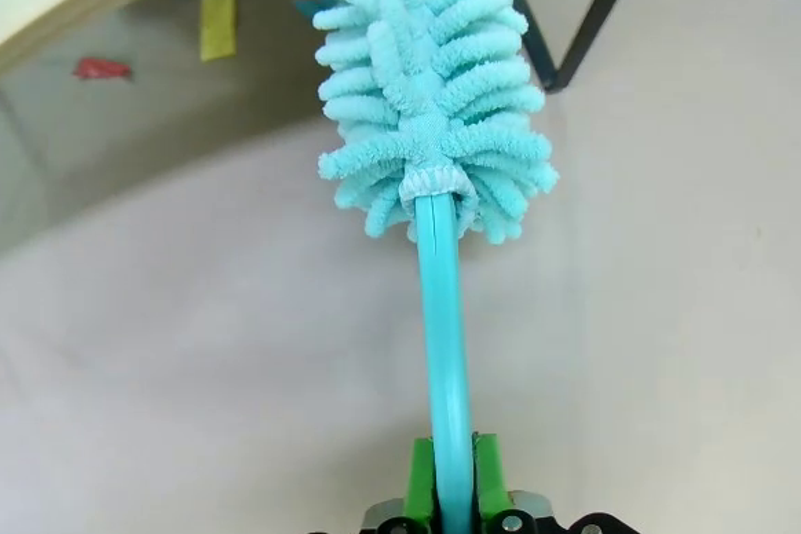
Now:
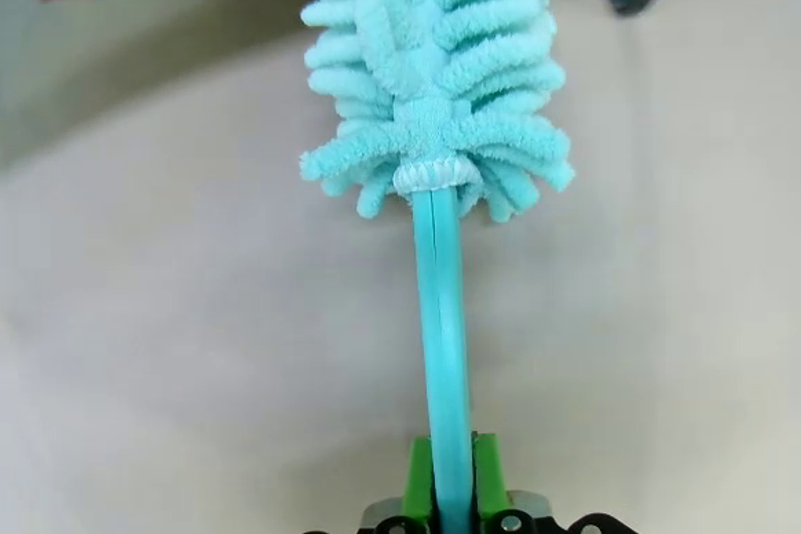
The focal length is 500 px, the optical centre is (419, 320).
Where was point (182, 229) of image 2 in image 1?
[219, 274]
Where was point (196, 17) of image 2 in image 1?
[220, 105]
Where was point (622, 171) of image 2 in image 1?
[554, 214]
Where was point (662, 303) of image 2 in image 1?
[593, 312]
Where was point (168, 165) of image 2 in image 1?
[205, 225]
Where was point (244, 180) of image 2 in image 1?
[268, 236]
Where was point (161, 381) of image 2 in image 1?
[202, 397]
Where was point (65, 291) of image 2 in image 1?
[115, 327]
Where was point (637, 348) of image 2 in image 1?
[577, 348]
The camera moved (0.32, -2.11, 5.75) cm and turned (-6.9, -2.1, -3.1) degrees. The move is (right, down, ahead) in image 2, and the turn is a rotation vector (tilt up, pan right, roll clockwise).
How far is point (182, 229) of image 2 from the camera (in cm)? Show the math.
Same point in image 1: (219, 274)
Lens distortion: too large to triangulate
Estimated depth ≈ 18.2 cm
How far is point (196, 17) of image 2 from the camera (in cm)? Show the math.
Same point in image 1: (220, 105)
Lens distortion: too large to triangulate
Estimated depth ≈ 17.2 cm
